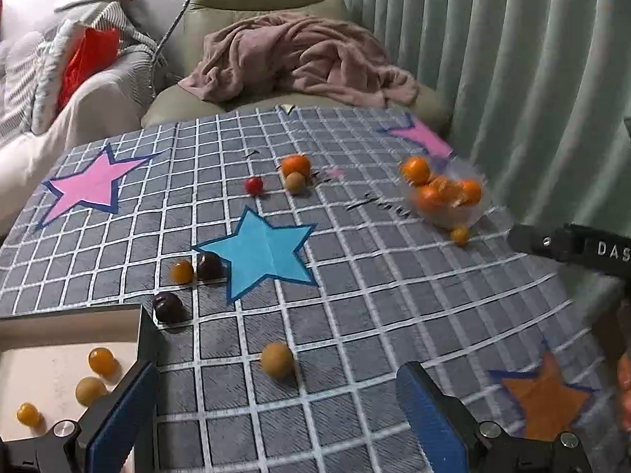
### Does the part of the tray at (149,335) fall inside the right half of the frame?
A: no
B: yes
A

### Is the dark plum more or less of a hazard to an arm working on the right side of the view than to one on the left?
A: more
B: less
B

### Plotting raw top-origin pixel (x, y) centers on a standard y-up chart, which point sits nearer the chart's top, the blue star or the tan fruit at (276,359)?
A: the blue star
B: the tan fruit
B

### To drag a selection box from the center of the blue star to the center of the tan fruit at (276,359) in top-origin pixel coordinates, would the y displacement be negative or positive?
A: positive
B: negative
A

